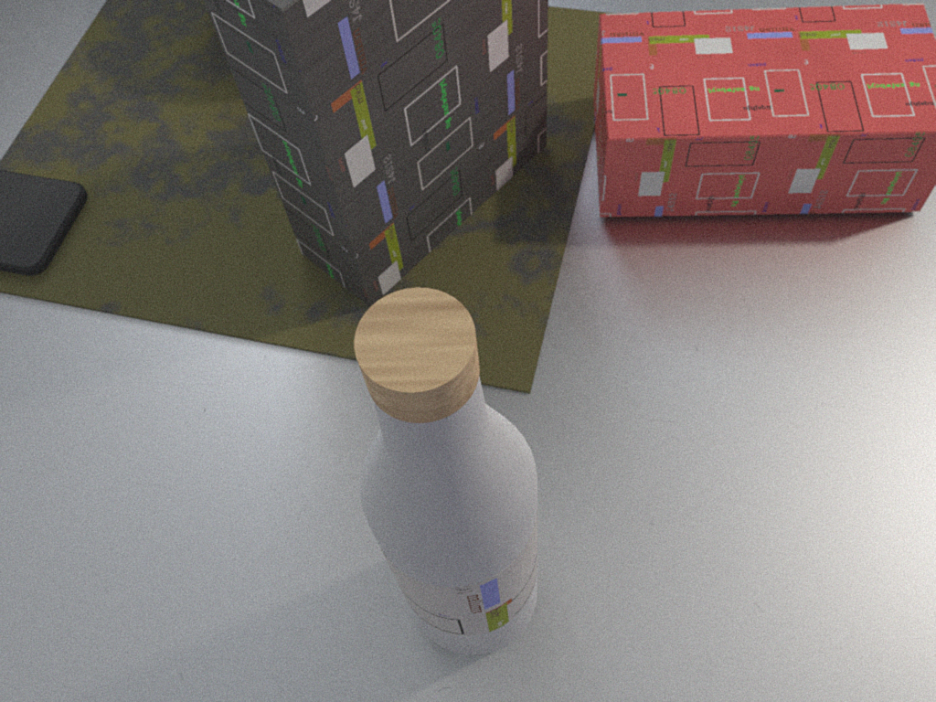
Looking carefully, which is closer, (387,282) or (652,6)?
(387,282)

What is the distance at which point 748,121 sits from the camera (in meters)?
0.461

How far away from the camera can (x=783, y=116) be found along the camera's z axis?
0.461 meters

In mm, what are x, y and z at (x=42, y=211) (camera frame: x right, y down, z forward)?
(-260, -85, 539)

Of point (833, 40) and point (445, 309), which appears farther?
point (833, 40)

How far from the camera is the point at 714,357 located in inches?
18.46

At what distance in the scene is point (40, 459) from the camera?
1.528ft

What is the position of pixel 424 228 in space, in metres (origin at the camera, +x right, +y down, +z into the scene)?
(-0.024, -0.069, 0.492)

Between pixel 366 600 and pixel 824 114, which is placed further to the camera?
pixel 824 114

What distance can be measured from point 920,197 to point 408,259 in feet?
0.946

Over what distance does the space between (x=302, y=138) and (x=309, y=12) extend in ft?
0.230

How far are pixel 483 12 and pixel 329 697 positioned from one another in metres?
0.325

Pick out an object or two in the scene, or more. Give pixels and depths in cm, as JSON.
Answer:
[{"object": "box", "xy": [765, 111], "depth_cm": 46.4}]

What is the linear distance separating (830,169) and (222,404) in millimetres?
351

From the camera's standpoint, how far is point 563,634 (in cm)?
40.3

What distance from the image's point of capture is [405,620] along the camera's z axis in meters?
0.411

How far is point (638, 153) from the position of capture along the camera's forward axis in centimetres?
46.9

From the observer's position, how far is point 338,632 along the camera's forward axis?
41.0cm
